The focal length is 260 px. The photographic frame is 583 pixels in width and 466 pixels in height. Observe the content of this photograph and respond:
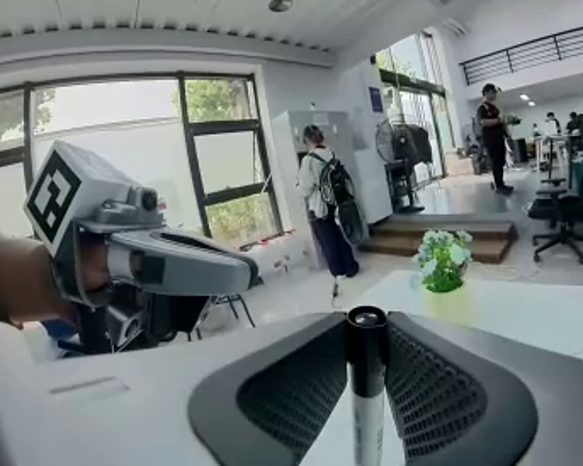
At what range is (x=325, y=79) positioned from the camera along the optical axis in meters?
3.377

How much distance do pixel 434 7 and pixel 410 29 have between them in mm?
399

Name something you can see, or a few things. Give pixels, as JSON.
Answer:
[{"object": "pen", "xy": [366, 431]}]

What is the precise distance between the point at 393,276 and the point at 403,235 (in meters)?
2.426

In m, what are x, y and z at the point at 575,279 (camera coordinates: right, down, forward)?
(1.928, 0.445, 1.105)

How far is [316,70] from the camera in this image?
10.799 feet

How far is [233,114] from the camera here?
3136mm

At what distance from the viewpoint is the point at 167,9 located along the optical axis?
1.900 m

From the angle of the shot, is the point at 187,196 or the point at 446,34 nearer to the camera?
the point at 187,196

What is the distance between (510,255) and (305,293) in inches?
78.06

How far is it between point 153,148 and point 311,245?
2.081m

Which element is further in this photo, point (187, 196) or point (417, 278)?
point (187, 196)

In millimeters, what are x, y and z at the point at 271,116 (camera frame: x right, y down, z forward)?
(-307, -1428, 3052)

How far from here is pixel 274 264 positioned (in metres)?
2.999

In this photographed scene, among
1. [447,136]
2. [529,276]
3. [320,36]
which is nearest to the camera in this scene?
[529,276]

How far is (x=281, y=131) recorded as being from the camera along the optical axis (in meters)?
2.863

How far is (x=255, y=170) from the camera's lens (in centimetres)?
335.7

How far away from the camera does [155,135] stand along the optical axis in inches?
107.93
